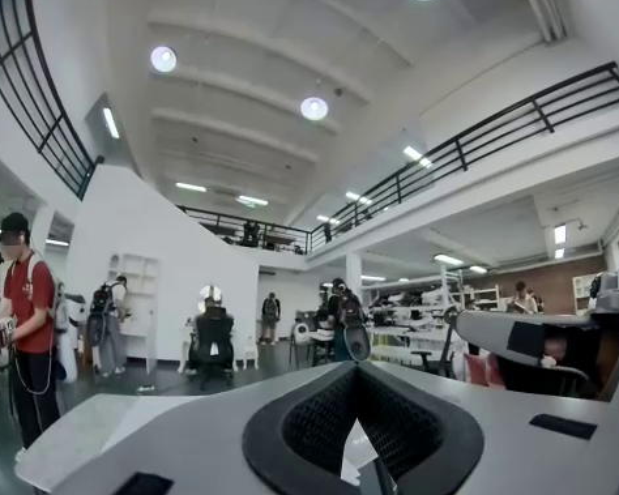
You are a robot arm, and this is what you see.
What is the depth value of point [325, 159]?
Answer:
6.065 metres
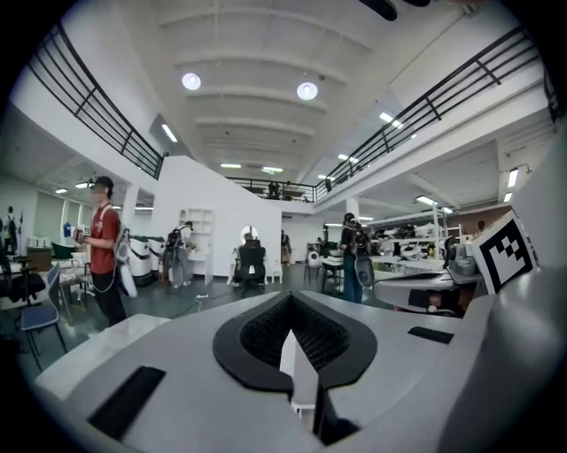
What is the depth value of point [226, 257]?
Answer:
3.339 metres
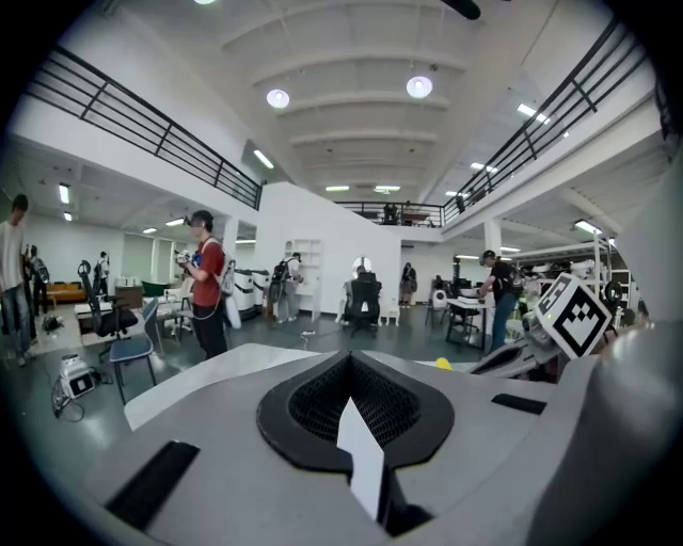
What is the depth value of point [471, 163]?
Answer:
4.405 metres
